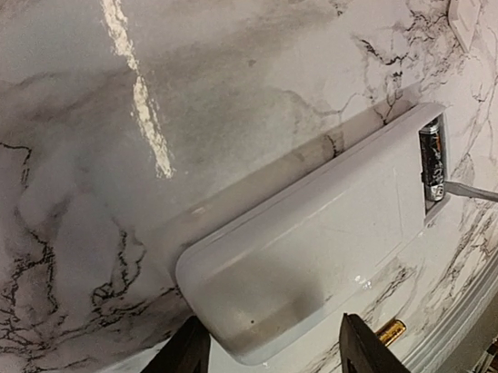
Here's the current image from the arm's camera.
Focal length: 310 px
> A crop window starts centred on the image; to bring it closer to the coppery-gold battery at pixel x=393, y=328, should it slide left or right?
Right.
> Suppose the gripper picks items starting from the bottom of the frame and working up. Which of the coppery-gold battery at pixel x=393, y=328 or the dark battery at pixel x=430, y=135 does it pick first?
The coppery-gold battery.
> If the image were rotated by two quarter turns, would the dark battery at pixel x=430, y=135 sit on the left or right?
Left.
